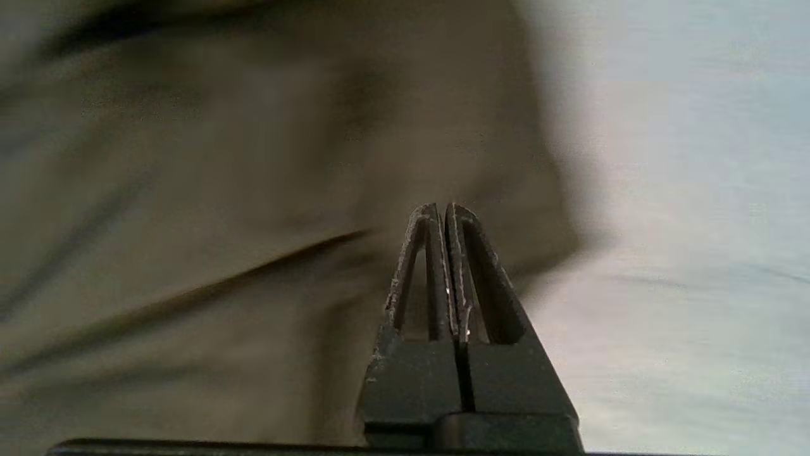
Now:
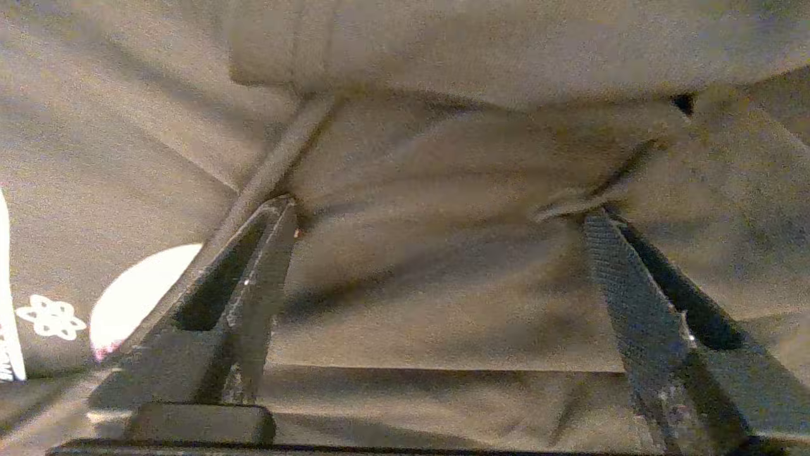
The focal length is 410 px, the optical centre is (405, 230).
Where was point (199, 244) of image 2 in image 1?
out of view
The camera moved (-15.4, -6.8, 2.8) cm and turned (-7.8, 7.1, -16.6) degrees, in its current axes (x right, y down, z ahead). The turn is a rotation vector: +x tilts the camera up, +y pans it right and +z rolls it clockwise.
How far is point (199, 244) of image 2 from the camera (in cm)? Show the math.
Same point in image 1: out of view, so can't triangulate
Depth by eye ≈ 12.7 cm
